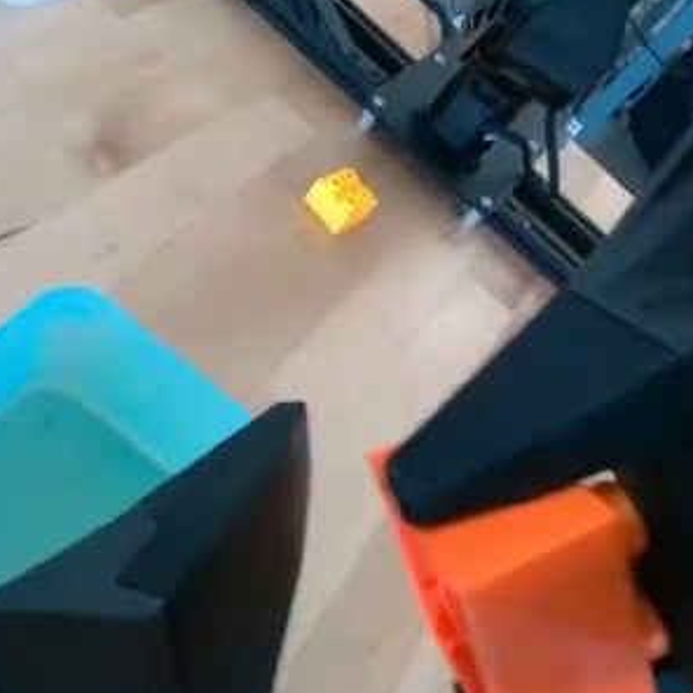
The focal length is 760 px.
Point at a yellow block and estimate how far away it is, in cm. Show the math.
Pixel: (340, 200)
Endpoints: (322, 177), (360, 221)
Span in pixels = √((360 - 322)² + (221 - 177)²) = 58 px
Physical span ≈ 3.8 cm
Depth = focal length × physical span / span in pixels = 760 × 3.8 / 58 = 49.8 cm
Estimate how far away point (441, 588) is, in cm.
9.0
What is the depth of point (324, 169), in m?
0.53
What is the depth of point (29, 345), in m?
0.32
